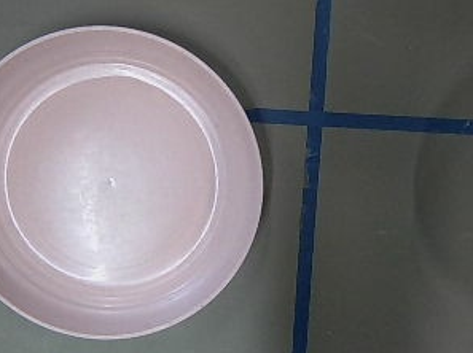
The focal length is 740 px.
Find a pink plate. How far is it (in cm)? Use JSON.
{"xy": [105, 169], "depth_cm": 49.5}
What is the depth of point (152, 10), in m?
0.486
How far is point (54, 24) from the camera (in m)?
0.486
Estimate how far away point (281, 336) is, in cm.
51.3
